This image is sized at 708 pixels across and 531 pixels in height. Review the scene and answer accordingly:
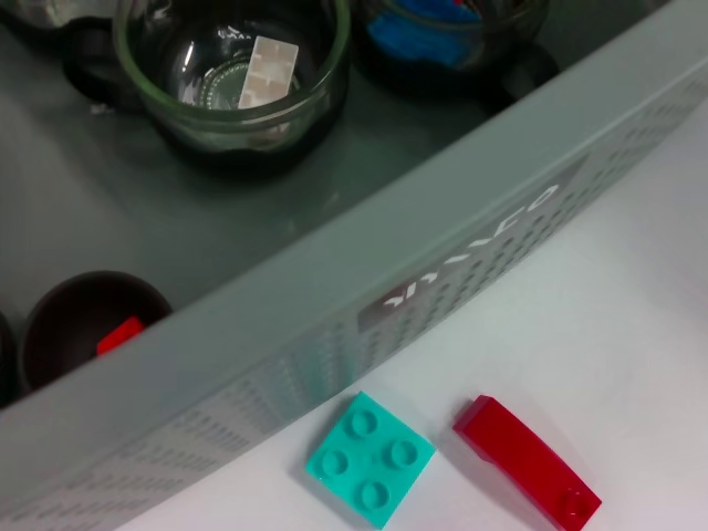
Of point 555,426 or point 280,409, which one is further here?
point 555,426

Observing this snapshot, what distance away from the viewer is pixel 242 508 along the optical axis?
0.219 m

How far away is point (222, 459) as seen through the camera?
19.9 cm

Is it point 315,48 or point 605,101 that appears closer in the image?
point 605,101

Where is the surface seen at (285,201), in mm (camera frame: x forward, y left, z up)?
(249, 22, 25)

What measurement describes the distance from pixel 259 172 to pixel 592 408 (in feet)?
0.462

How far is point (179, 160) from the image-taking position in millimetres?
252

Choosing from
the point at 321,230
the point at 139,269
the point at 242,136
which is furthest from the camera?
the point at 139,269

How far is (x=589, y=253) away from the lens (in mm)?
246

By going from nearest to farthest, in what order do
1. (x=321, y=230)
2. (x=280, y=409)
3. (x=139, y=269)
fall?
(x=321, y=230), (x=280, y=409), (x=139, y=269)

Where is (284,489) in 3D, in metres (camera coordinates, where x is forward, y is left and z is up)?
(0.221, 0.020, -0.072)

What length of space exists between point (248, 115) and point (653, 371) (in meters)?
0.160

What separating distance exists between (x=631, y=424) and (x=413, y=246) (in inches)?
6.99

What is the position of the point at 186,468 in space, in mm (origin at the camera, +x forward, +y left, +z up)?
(172, 41, -50)

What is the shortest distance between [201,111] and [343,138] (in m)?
0.069

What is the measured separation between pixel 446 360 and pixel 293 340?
0.524ft

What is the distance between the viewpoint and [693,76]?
9.4 centimetres

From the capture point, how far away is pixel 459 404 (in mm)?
229

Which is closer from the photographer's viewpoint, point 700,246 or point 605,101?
point 605,101

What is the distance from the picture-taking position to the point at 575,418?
0.229 meters

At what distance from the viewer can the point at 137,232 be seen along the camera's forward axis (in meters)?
0.245

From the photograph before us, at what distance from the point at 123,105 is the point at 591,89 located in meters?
0.202

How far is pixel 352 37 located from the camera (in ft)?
0.823
